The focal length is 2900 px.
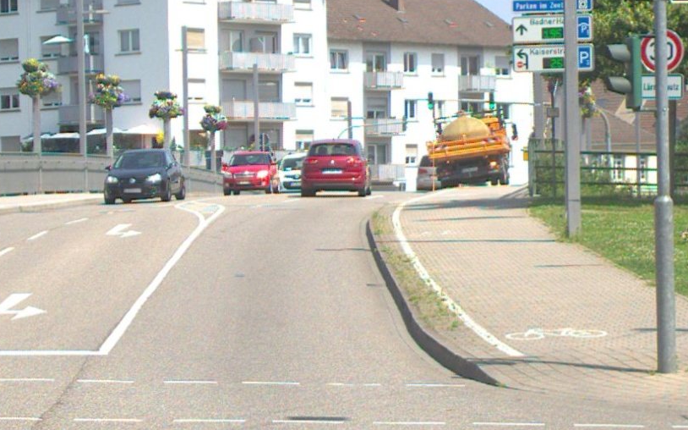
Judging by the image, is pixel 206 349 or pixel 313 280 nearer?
pixel 206 349

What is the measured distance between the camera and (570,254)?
143 feet

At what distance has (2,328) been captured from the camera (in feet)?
106

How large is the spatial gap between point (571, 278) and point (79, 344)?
1055cm

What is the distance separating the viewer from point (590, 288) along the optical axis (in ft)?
119

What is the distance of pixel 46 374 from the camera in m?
25.6

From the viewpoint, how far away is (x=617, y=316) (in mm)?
31380

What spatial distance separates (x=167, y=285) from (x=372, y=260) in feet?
22.8

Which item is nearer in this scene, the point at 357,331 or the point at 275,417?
the point at 275,417

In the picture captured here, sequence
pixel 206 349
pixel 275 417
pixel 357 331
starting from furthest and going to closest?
pixel 357 331 → pixel 206 349 → pixel 275 417

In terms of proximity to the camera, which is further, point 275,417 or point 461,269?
point 461,269

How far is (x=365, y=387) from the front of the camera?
24.7 m

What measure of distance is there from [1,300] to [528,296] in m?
6.93

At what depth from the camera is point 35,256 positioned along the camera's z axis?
156ft

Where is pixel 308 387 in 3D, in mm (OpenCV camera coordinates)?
(-298, 1452, 24655)

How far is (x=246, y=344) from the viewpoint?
98.0 ft

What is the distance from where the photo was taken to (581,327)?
30.3 metres

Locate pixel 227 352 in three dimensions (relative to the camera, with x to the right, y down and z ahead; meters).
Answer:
(-1.15, 1.35, 28.57)

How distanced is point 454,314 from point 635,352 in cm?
628

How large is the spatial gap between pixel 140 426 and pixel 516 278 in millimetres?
19311

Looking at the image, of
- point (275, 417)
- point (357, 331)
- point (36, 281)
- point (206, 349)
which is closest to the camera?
point (275, 417)

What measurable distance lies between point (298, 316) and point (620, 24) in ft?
68.7

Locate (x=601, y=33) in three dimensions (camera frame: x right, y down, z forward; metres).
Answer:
(4.76, -3.34, 53.88)
